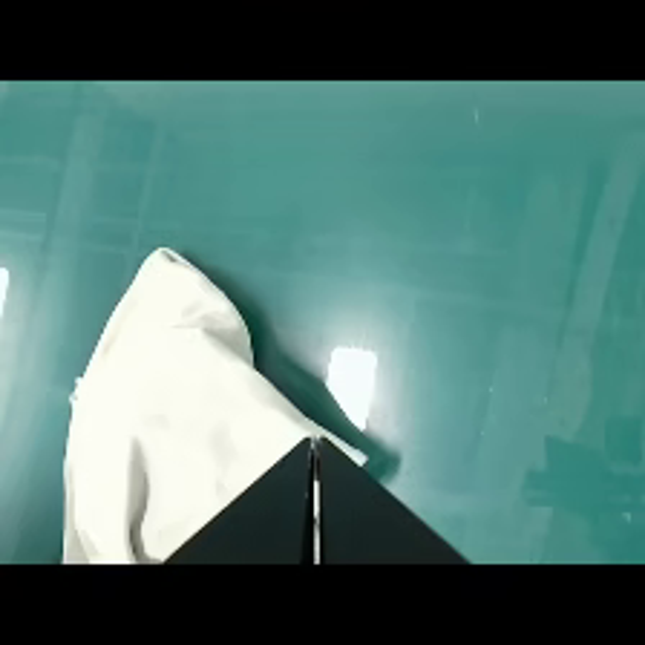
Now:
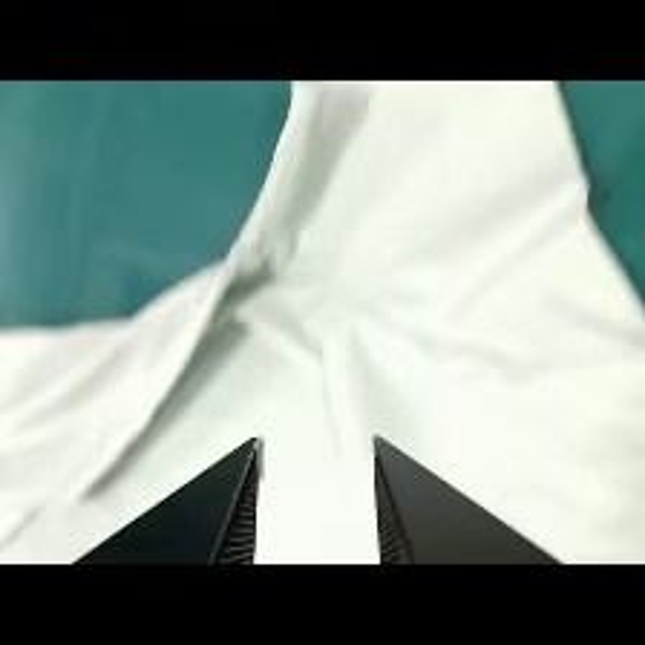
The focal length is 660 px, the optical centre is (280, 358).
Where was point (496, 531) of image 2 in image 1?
on the gripper
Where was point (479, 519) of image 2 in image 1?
on the gripper
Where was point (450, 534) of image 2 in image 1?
on the gripper
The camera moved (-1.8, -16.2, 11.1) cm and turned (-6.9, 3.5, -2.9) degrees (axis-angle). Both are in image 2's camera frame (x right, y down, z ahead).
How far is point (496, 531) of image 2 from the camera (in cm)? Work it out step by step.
Same point in image 1: it moves with the camera, so can't triangulate
Estimated depth ≈ 11.8 cm
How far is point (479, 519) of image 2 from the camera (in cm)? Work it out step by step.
Same point in image 1: it moves with the camera, so can't triangulate
Estimated depth ≈ 12.2 cm
